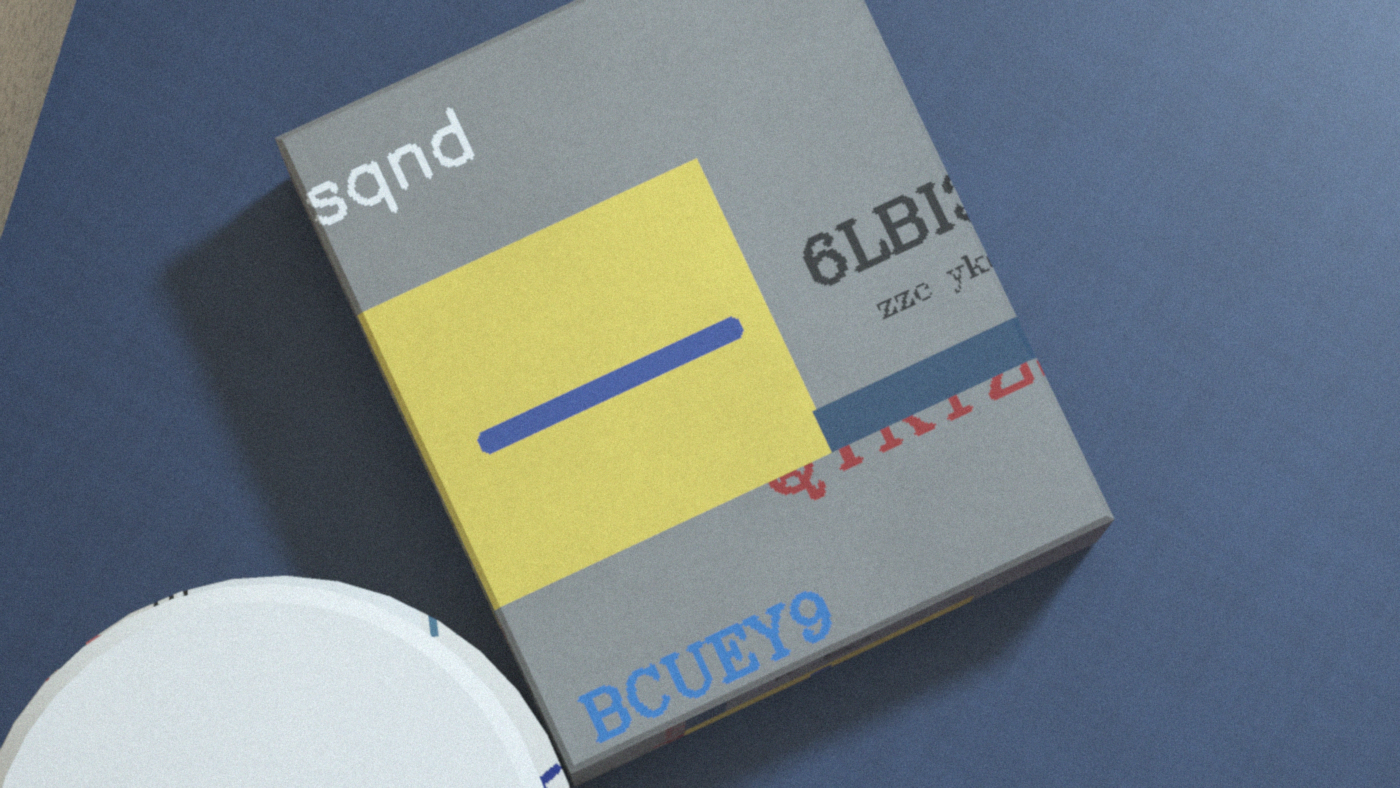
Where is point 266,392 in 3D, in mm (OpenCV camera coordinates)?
(-56, 0, 670)

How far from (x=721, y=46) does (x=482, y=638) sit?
0.270 feet

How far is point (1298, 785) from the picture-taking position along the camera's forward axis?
664 mm

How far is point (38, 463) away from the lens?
0.668m

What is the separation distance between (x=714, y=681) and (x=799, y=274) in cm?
5.2

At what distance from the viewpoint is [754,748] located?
664mm

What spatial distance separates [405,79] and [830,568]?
0.081 m

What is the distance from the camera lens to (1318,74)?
67.7 cm

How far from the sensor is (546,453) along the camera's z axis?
641 mm

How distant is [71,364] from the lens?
2.199ft

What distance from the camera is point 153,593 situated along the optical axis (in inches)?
26.23

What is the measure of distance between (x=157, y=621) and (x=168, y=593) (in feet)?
0.385

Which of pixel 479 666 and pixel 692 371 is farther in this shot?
pixel 692 371

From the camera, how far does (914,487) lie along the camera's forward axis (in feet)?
2.103

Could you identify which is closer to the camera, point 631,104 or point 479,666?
point 479,666

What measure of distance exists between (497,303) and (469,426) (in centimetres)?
1.6

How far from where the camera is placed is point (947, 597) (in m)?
0.640

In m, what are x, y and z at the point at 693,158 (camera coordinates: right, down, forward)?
(-0.001, -0.029, 0.646)

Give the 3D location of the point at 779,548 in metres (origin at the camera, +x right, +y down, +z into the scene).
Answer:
(0.010, 0.019, 0.640)

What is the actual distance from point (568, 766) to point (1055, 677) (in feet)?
0.225

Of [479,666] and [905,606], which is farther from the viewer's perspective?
[905,606]
